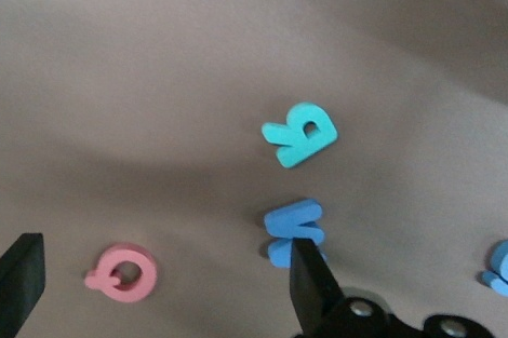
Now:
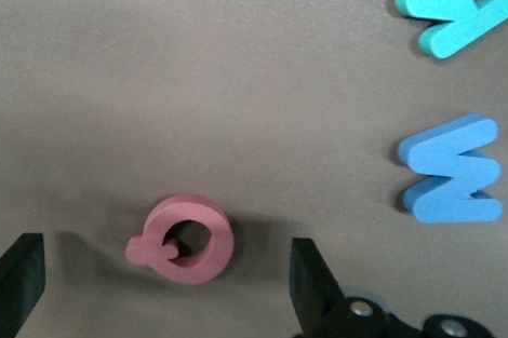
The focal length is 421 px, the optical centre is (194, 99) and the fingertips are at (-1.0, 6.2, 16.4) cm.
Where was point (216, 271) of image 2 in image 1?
[145, 294]
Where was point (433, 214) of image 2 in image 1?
[284, 261]
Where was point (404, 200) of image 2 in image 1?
[266, 251]
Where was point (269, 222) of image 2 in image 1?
[180, 263]
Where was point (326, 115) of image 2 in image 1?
[216, 195]
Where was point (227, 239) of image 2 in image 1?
[152, 273]
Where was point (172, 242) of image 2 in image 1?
[115, 274]
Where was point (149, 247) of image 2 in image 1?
[101, 277]
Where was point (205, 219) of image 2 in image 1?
[138, 260]
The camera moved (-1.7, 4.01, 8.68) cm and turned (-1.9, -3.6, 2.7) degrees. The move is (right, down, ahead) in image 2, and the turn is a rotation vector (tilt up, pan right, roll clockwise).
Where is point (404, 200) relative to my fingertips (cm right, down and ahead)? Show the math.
Same point in image 1: (266, 251)
Lens distortion: small
Without the rotation = (266, 251) rotated by (1.9, 3.6, -2.7) degrees = (299, 233)
Parallax in x = 299 - 404 = -105 px
Pixels from centre = 299 - 194 = 105 px
Depth = (focal length * move right - pixels from centre * move ahead) / parallax = (421 * (-1.7) - 105 * 8.68) / (-105) = (-715.7 - 911.4) / (-105) = -1627.1 / (-105) = 15.5 cm
Right of the camera = (x - centre x) * depth / focal length = (404 - 194) * 15.5 / 421 = 7.7 cm
Down from the camera = (y - centre y) * depth / focal length = (200 - 99) * 15.5 / 421 = 3.7 cm
Offset = (right, down, depth) - fingertips = (7.7, 3.7, 15.5) - (-1.0, 6.2, 16.4) = (8.7, -2.5, -0.9) cm
Between the fingers? no
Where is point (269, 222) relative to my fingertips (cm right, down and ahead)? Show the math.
Same point in image 1: (180, 263)
Lens distortion: small
Without the rotation = (180, 263) rotated by (1.9, 3.6, -2.7) degrees = (214, 247)
Parallax in x = 214 - 269 = -55 px
Pixels from centre = 214 - 194 = 20 px
Depth = (focal length * move right - pixels from centre * move ahead) / parallax = (421 * (-1.7) - 20 * 8.68) / (-55) = (-715.7 - 173.6) / (-55) = -889.3 / (-55) = 16.2 cm
Right of the camera = (x - centre x) * depth / focal length = (269 - 194) * 16.2 / 421 = 2.9 cm
Down from the camera = (y - centre y) * depth / focal length = (222 - 99) * 16.2 / 421 = 4.7 cm
Offset = (right, down, depth) - fingertips = (2.9, 4.7, 16.2) - (-1.0, 6.2, 16.4) = (3.9, -1.5, -0.2) cm
Between the fingers? maybe
